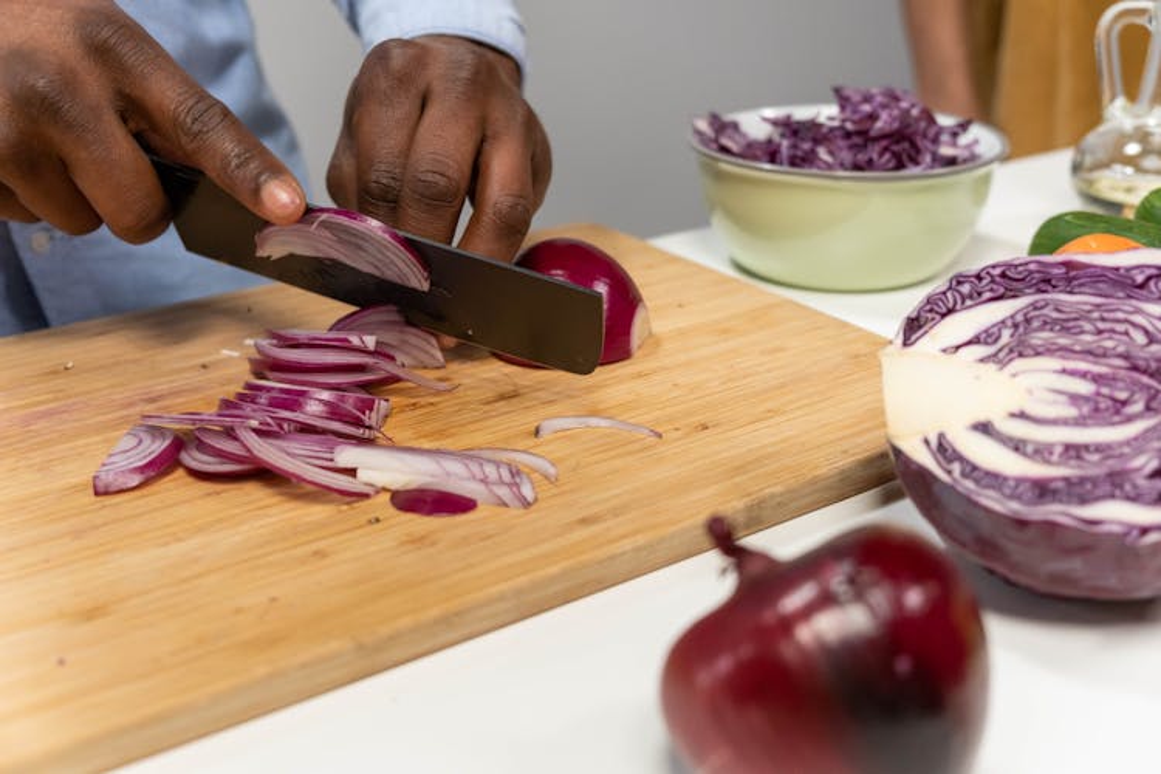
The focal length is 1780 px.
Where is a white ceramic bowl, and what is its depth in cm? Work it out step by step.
Location: (842, 214)
Edges: (709, 211), (979, 214)
Size in pixels = √((979 − 709)² + (214 − 211)²) = 270 px
Real size ≈ 14.0 cm
Depth = focal length × real size ÷ size in pixels = 1780 × 14.0 ÷ 270 = 92.3 cm
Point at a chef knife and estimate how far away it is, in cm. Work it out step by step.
Location: (441, 307)
Edges: (172, 208), (602, 341)
Size in pixels = √((602 − 172)² + (341 − 208)²) = 450 px
Real size ≈ 20.2 cm
Depth = focal length × real size ÷ size in pixels = 1780 × 20.2 ÷ 450 = 79.9 cm
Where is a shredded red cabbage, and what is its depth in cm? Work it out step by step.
Location: (849, 136)
Edges: (697, 136), (972, 140)
Size in pixels = √((972 − 697)² + (140 − 136)²) = 275 px
Real size ≈ 14.8 cm
Depth = focal length × real size ÷ size in pixels = 1780 × 14.8 ÷ 275 = 95.8 cm
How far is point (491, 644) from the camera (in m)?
0.656
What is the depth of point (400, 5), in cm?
95.2
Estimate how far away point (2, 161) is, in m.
0.767
